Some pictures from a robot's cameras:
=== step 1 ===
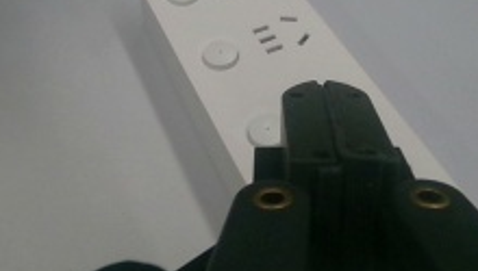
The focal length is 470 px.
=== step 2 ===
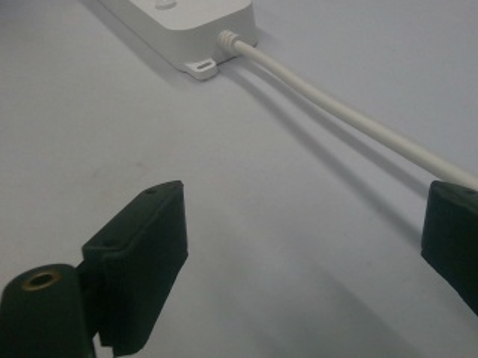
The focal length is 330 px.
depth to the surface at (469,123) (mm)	173
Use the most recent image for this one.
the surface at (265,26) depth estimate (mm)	266
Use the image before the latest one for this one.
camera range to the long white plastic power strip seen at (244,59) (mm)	197
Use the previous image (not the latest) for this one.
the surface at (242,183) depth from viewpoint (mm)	172
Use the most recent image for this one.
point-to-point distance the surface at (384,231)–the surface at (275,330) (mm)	63
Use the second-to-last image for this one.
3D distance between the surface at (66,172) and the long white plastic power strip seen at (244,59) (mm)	89
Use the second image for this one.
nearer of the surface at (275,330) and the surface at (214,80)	surface at (275,330)
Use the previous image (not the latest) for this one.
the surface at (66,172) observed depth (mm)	205
